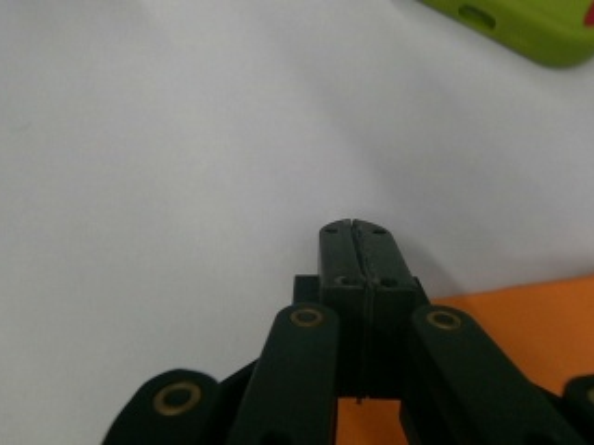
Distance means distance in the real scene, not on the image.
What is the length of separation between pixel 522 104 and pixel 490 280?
55 millimetres

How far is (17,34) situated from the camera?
0.458ft

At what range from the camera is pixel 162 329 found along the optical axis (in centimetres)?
12.1

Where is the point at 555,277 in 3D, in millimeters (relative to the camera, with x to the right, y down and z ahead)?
(74, 16, 112)

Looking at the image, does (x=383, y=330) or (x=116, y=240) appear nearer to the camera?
(x=383, y=330)

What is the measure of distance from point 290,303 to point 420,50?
0.088 metres

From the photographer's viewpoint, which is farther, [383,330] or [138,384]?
[138,384]

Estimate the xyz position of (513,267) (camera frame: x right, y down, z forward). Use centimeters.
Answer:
(6.2, 1.3, 11.3)

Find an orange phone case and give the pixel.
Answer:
[587, 334]

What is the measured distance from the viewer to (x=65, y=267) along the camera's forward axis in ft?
0.417

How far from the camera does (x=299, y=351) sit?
6.1cm

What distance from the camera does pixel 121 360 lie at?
12.1 cm

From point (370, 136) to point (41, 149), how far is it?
0.348 feet

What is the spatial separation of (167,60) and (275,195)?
58 millimetres

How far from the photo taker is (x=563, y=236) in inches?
4.46

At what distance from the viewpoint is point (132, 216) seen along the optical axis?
0.127m

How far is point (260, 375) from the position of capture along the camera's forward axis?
57 mm

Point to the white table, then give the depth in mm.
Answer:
(104, 139), 131 mm

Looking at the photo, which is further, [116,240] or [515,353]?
[116,240]
